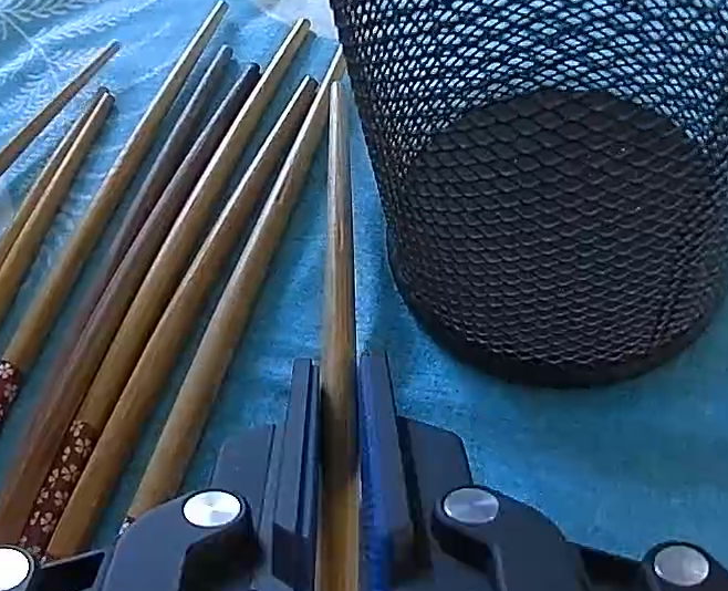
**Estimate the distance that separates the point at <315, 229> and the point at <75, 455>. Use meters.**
0.078

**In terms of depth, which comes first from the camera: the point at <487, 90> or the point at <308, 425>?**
point at <487, 90>

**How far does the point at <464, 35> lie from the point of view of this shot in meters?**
0.071

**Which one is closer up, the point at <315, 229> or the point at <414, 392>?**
point at <414, 392>

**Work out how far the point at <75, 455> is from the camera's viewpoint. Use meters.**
0.138

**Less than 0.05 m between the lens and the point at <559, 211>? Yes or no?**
no

